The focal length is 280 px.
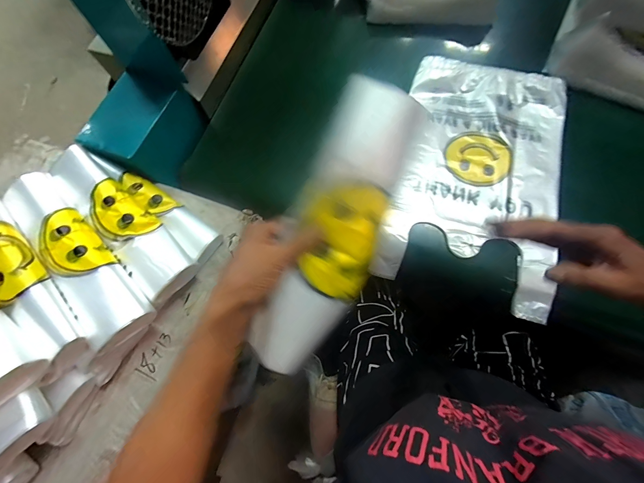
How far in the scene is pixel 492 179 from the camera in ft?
1.668

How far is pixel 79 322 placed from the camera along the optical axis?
1.189 feet

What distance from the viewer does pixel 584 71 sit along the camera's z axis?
525mm

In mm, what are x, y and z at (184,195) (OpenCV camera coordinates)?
(-257, -86, 531)

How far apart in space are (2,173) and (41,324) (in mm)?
429

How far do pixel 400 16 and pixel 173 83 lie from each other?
481 mm

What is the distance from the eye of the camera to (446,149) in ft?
1.772

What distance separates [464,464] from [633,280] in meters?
0.221

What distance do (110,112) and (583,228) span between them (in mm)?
725

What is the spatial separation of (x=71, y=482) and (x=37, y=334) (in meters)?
0.229

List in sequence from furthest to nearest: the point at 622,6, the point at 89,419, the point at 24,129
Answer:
the point at 24,129, the point at 622,6, the point at 89,419

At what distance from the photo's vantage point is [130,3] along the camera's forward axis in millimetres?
363

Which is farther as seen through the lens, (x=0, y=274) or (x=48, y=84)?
(x=48, y=84)

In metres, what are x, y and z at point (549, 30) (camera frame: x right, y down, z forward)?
(0.540, -0.499, 0.668)

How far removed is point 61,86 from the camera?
60.18 inches

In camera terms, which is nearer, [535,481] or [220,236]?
[535,481]

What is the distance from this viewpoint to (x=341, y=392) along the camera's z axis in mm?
545

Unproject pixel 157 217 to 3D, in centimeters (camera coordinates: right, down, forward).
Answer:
(-27.1, -3.9, 46.7)

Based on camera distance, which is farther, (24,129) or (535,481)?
(24,129)

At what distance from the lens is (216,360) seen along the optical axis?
25.7 cm

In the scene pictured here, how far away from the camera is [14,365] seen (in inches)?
12.24

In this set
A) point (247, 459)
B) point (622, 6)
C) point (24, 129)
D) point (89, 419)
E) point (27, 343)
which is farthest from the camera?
point (24, 129)

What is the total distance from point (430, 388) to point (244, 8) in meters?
1.106
